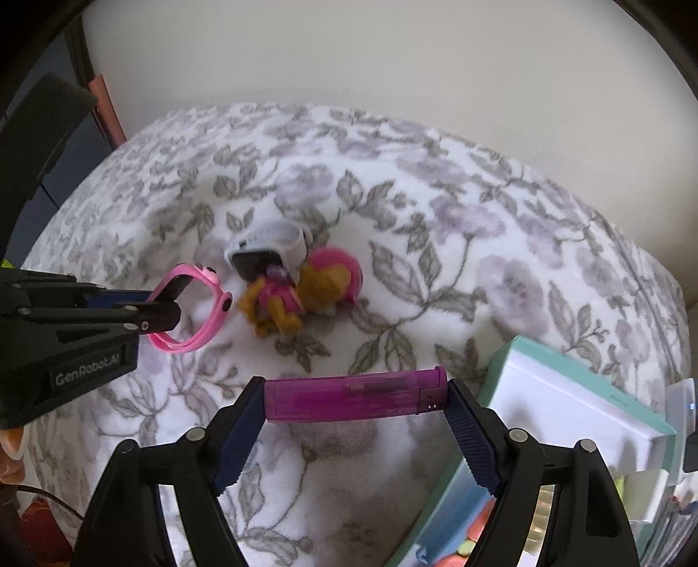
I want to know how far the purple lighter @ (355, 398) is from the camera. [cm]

Roughly 10.4 centimetres

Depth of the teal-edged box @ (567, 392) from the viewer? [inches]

Roughly 5.2 inches

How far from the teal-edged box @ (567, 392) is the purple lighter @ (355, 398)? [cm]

Roughly 14.8 centimetres

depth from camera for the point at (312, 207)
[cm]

Roughly 21.9 centimetres

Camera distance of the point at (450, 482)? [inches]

Roughly 3.8 inches

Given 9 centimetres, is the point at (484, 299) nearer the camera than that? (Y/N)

N

